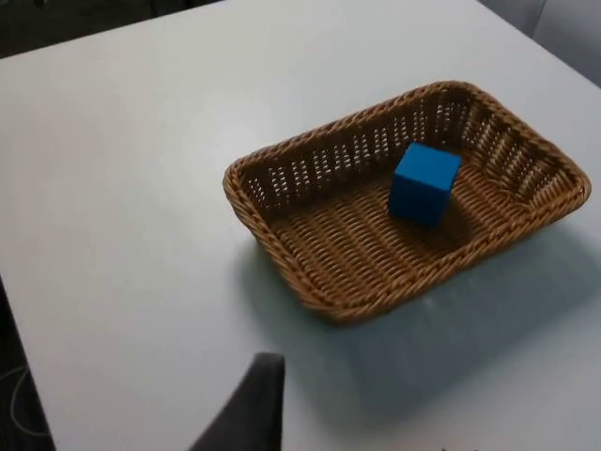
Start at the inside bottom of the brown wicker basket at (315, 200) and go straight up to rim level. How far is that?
Approx. 6cm.
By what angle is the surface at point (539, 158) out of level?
Approx. 78°.
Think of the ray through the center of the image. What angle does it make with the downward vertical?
Approx. 41°.
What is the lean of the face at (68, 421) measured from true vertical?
Approx. 90°.
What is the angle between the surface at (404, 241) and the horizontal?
Approx. 2°.
